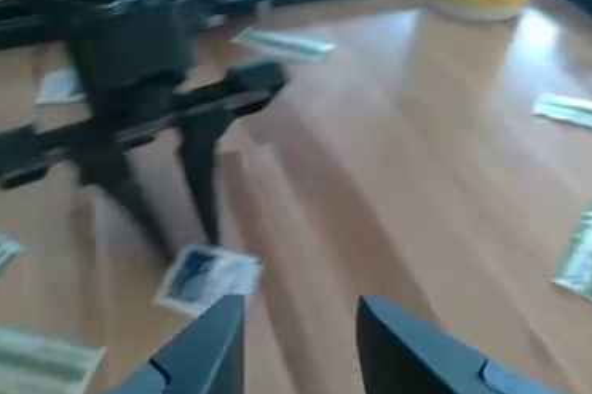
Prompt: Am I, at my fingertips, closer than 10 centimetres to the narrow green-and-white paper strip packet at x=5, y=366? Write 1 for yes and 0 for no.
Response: 0

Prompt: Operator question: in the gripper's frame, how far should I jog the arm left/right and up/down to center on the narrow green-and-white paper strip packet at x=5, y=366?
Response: left: 14.2 centimetres and down: 10.5 centimetres

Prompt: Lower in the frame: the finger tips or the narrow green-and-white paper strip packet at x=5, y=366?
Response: the narrow green-and-white paper strip packet at x=5, y=366

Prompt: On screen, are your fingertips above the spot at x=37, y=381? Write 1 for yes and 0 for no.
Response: 1

